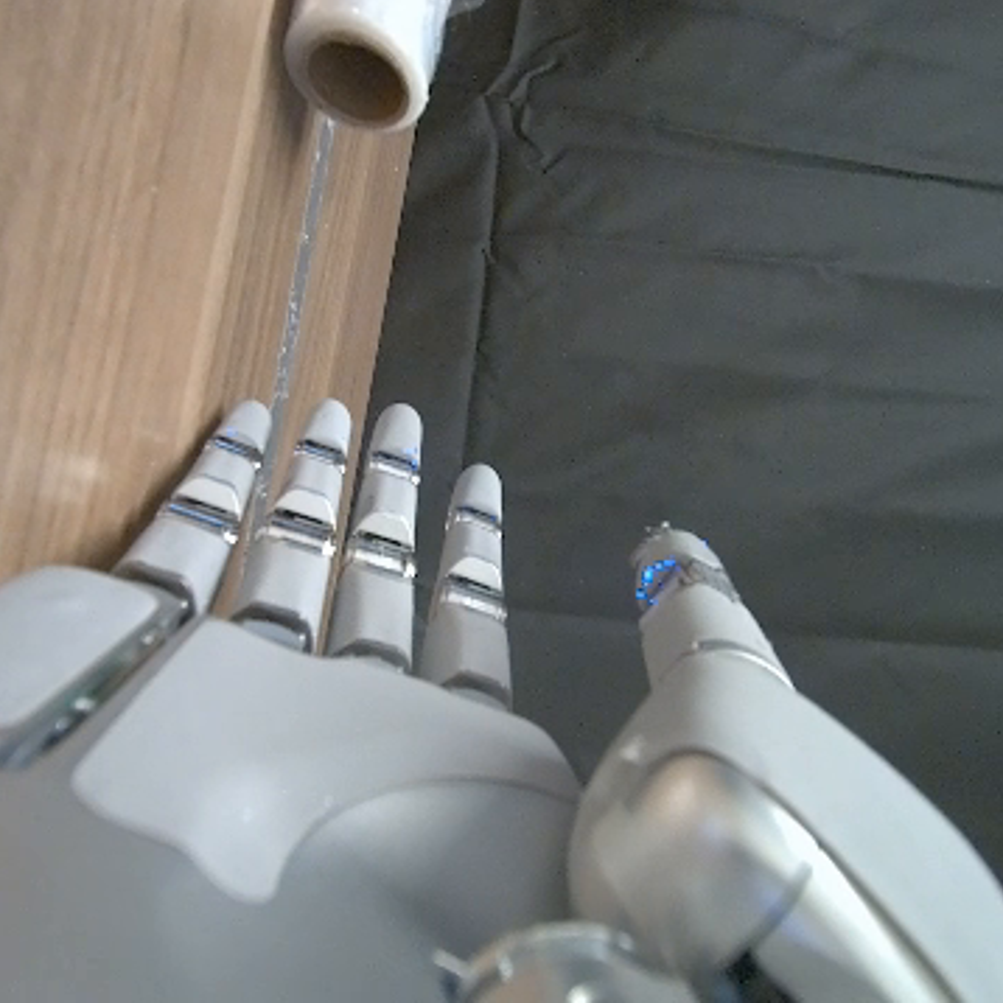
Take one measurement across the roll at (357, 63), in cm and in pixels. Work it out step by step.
Physical size ≈ 4.5 cm
Opposite edges: (287, 63), (435, 63)
Size in pixels = 435 − 287 = 148 px
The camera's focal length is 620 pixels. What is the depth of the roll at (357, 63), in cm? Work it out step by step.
Depth = focal length × physical size ÷ size in pixels = 620 × 4.5 ÷ 148 = 18.9 cm
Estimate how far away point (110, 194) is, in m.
0.118
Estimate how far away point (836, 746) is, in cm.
6.2
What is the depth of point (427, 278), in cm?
51.9
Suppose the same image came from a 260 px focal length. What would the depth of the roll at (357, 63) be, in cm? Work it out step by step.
Depth = focal length × physical size ÷ size in pixels = 260 × 4.5 ÷ 148 = 7.9 cm
